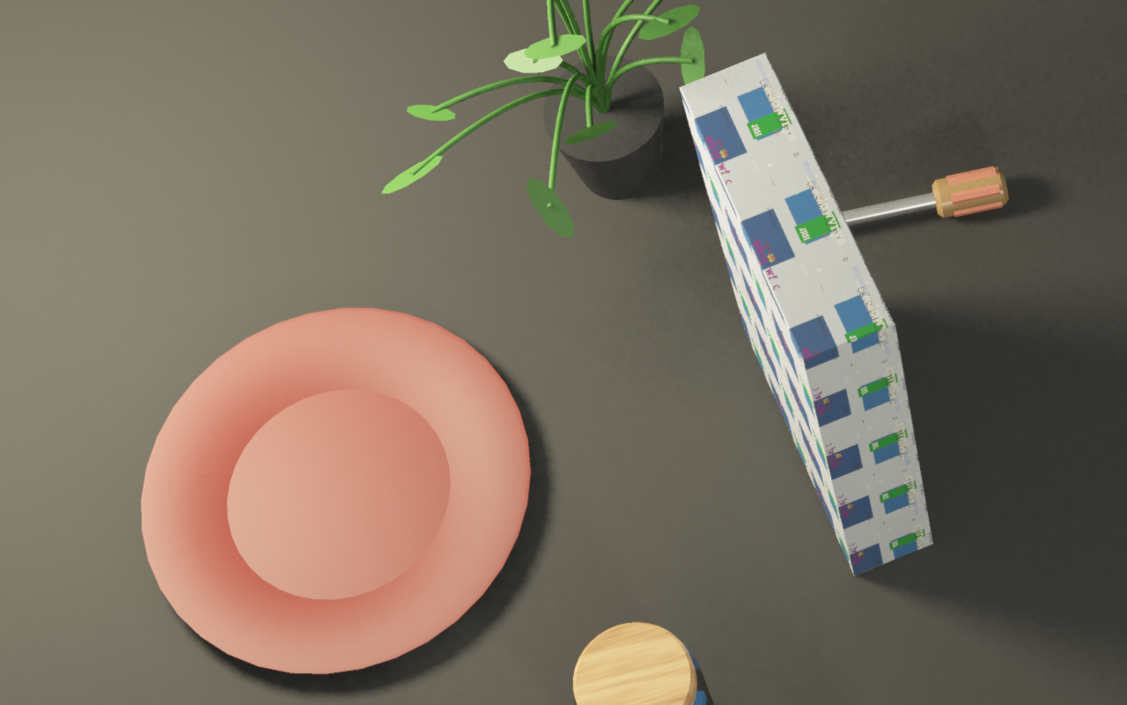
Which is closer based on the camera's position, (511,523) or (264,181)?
(511,523)

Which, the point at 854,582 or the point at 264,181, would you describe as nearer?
the point at 854,582

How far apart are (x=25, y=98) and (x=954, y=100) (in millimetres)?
657

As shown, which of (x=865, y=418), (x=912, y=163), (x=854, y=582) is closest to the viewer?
(x=865, y=418)

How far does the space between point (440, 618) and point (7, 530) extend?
31.0 cm

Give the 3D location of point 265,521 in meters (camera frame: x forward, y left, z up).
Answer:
(1.980, 0.193, -0.109)

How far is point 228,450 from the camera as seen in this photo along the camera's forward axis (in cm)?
200.5

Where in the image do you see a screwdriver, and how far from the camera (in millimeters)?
(944, 197), 1976 millimeters

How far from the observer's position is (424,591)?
6.333 feet

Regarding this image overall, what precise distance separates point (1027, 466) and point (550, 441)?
306mm

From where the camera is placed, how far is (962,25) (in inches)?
81.11

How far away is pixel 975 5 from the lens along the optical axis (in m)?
2.065

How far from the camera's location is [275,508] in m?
1.983

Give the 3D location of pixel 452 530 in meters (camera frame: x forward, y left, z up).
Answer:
(1.950, 0.071, -0.114)

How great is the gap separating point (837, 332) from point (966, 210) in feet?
1.225

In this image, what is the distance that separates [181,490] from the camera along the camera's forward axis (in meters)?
1.992

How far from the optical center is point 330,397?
2013 mm

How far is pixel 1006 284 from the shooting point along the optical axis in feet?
6.455
